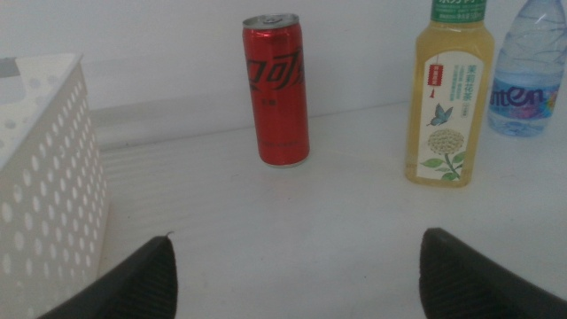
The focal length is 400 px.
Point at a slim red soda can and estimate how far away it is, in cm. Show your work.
Location: (276, 88)
Opposite edges: (251, 91), (305, 88)
Apparent span = √((305 − 251)² + (91 − 88)²) = 54 px
Real span ≈ 5.2 cm
Distance from the camera = focal length × real span ÷ apparent span = 400 × 5.2 ÷ 54 = 38.5 cm
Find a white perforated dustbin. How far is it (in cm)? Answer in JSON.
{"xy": [40, 178], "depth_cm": 22.3}
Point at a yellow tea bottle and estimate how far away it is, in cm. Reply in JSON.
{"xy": [449, 99], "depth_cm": 32.9}
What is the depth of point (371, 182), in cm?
39.6
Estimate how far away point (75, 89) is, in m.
0.307
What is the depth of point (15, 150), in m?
0.197
